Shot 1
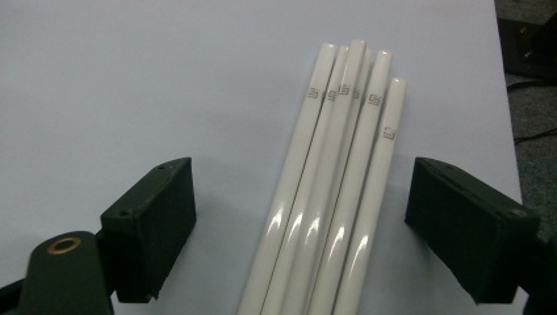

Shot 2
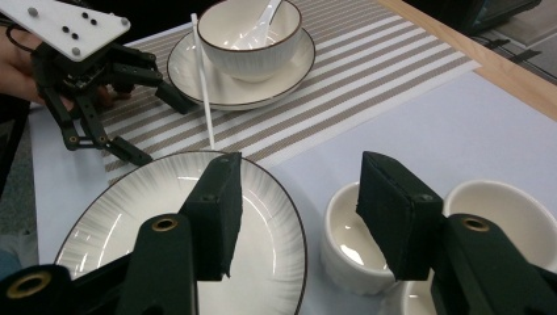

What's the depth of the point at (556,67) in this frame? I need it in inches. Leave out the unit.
52.4
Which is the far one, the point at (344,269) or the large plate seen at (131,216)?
large plate seen at (131,216)
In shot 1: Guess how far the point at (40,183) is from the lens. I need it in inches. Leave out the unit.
4.3
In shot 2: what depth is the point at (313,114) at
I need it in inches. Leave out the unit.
12.7
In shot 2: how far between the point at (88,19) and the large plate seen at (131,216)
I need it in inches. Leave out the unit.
6.5
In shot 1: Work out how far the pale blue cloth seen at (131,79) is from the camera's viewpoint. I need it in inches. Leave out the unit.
5.2
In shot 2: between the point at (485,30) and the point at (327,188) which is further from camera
point at (485,30)
